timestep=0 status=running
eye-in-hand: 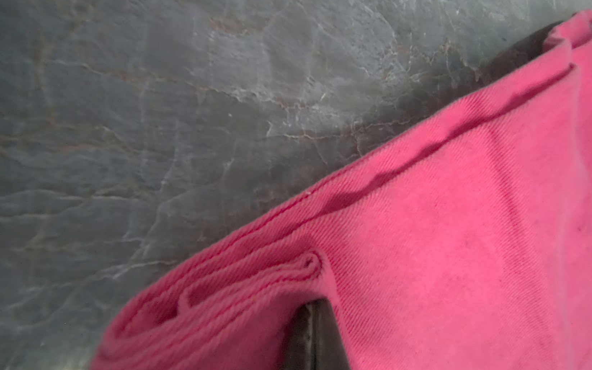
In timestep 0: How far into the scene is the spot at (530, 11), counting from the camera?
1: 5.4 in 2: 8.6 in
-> 1: 5.4 in
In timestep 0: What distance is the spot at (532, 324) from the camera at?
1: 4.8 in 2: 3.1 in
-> 1: 4.8 in
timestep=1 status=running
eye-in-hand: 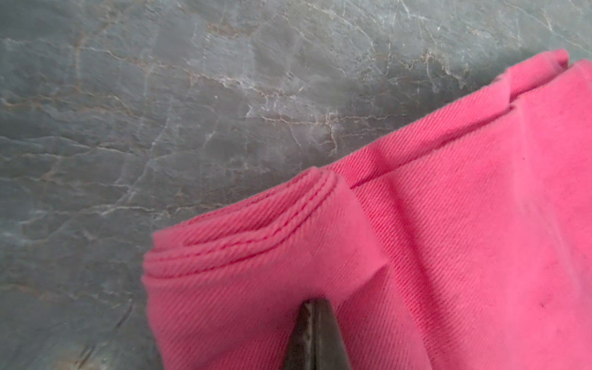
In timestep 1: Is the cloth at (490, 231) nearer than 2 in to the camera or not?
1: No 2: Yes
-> 1: No
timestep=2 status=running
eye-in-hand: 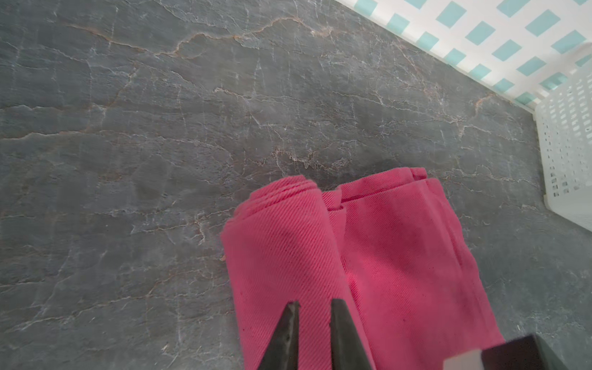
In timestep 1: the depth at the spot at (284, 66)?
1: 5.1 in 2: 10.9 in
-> 1: 5.1 in
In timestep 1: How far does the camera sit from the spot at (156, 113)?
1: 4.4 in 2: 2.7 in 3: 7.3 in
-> 1: 4.4 in
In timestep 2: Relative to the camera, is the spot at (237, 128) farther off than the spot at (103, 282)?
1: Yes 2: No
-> 1: Yes
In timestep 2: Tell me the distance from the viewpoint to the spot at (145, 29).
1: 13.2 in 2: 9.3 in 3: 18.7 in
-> 2: 9.3 in
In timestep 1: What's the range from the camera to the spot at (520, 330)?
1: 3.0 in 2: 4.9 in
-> 2: 4.9 in
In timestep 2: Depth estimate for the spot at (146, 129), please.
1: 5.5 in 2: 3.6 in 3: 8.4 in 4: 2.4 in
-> 3: 8.4 in
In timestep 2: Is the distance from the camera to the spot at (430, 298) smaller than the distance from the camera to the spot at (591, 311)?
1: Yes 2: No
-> 1: Yes
